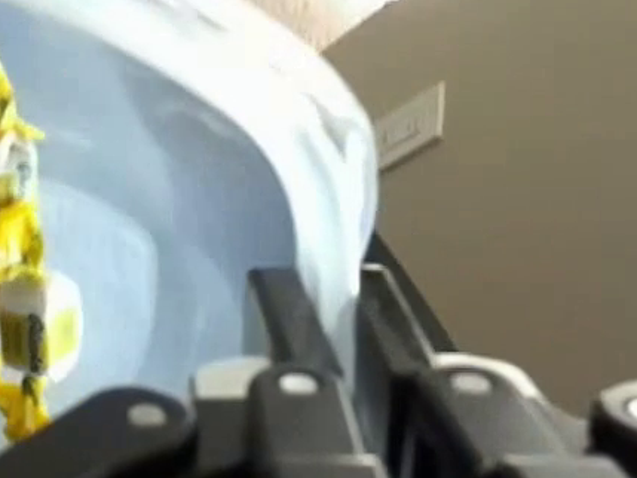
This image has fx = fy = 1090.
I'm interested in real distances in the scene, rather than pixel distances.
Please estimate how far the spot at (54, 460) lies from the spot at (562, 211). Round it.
1.02 m
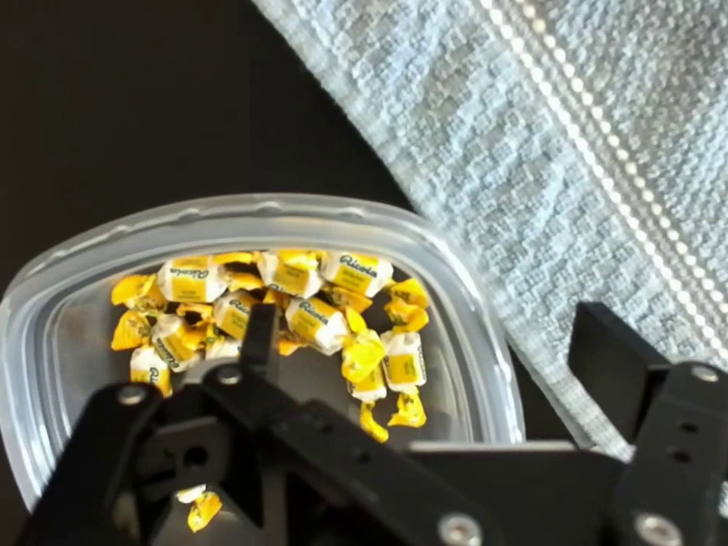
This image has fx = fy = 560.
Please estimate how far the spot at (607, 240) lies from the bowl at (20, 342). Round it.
0.20 m
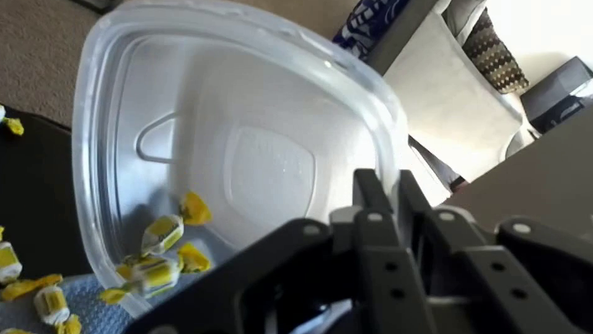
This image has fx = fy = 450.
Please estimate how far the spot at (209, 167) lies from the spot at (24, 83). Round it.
1.12 m
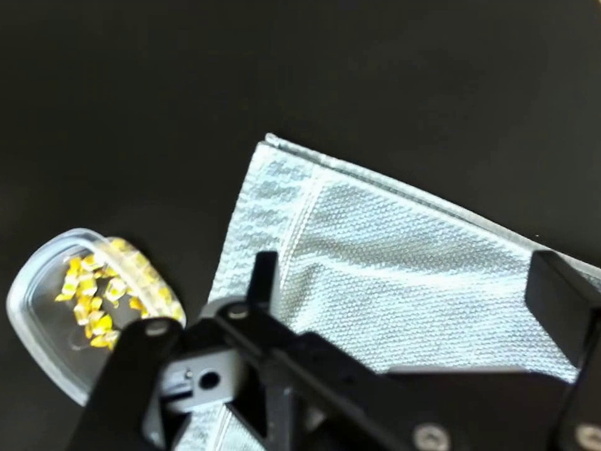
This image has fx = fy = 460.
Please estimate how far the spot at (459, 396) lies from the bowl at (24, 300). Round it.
0.52 m
